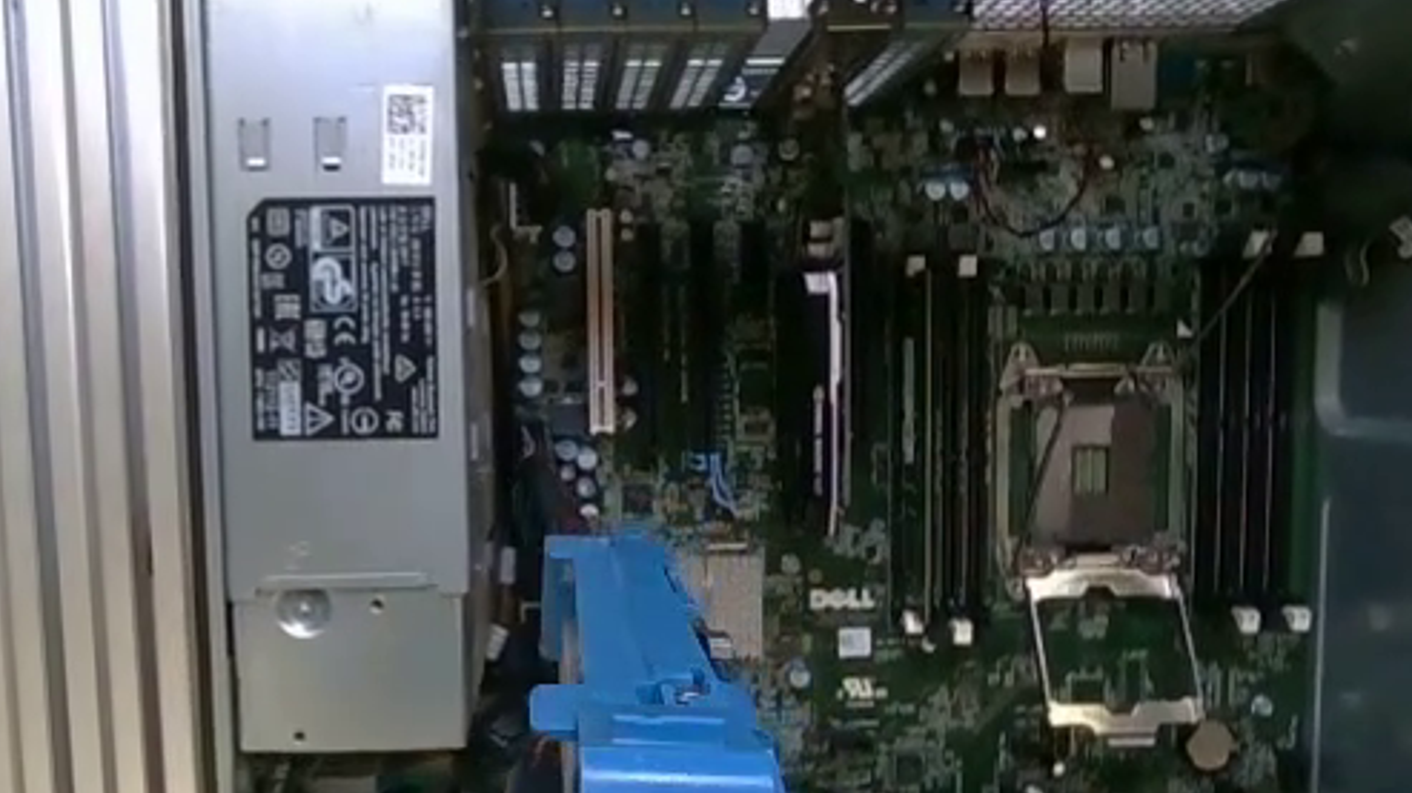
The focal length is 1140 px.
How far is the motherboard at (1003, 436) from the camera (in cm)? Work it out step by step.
Real size ≈ 31.9 cm
Opposite edges: (520, 456), (1307, 425)
Size in pixels = √((1307 − 520)² + (456 − 425)²) = 788 px
Distance from the camera = focal length × real size ÷ size in pixels = 1140 × 31.9 ÷ 788 = 46.1 cm
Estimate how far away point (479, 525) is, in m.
0.35
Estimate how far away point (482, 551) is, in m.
0.37
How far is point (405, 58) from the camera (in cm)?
30.1
